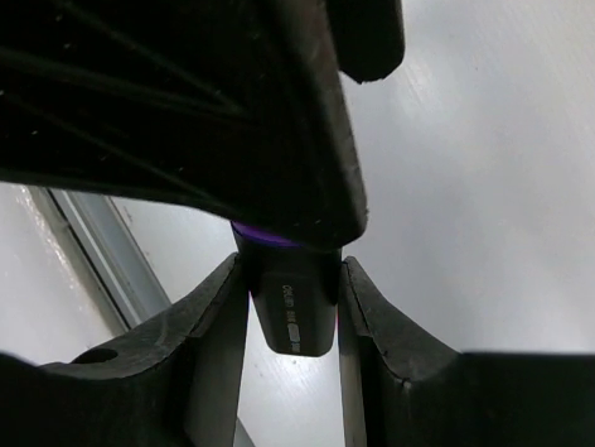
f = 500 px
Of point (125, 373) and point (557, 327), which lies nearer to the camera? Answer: point (125, 373)
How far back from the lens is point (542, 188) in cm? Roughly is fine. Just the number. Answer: 30
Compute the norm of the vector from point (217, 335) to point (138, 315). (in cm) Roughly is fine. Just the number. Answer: 30
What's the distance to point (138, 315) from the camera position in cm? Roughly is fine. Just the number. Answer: 37
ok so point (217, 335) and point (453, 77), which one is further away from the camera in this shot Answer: point (453, 77)
